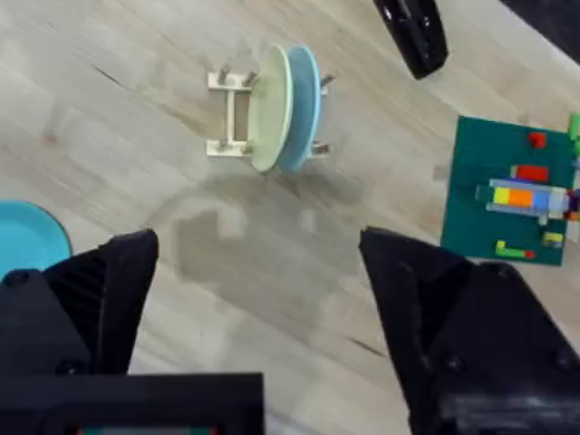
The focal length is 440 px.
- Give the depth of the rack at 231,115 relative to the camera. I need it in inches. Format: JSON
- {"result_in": 17.8}
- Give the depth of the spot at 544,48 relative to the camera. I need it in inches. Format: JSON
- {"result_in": 21.3}
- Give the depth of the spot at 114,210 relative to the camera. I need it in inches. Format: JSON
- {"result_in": 17.4}
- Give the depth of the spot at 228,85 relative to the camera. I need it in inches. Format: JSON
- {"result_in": 17.4}
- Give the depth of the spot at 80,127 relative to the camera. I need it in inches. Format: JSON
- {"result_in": 16.8}
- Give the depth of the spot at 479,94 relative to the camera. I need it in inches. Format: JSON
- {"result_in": 20.7}
